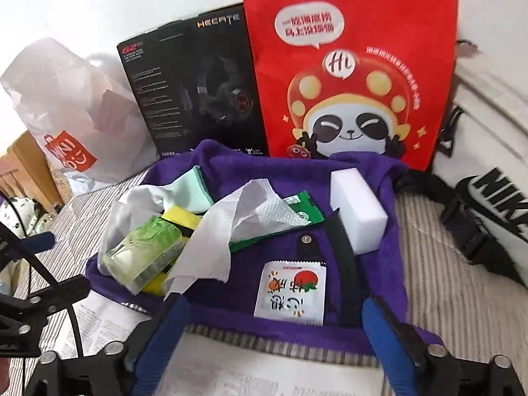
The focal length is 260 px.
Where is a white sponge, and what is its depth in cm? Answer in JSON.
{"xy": [364, 216], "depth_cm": 21.9}
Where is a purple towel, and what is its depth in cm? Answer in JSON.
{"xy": [234, 295], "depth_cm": 24.6}
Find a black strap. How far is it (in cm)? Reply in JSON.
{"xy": [477, 244], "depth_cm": 21.8}
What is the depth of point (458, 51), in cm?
17.7
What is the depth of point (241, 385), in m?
0.19
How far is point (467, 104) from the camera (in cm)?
20.3
